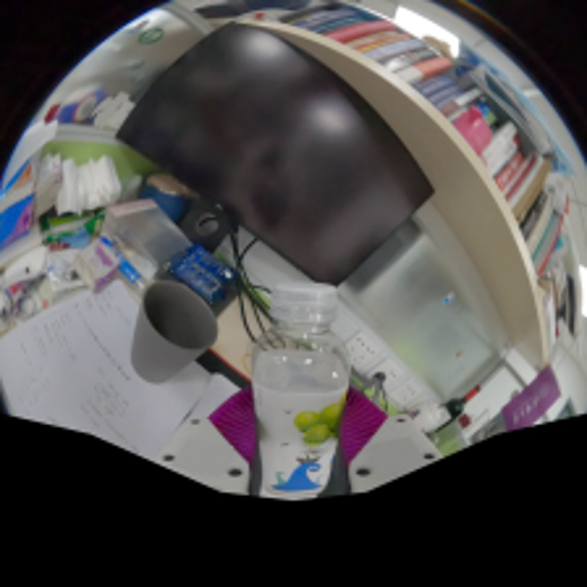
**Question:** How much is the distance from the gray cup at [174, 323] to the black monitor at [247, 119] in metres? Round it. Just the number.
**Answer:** 0.33

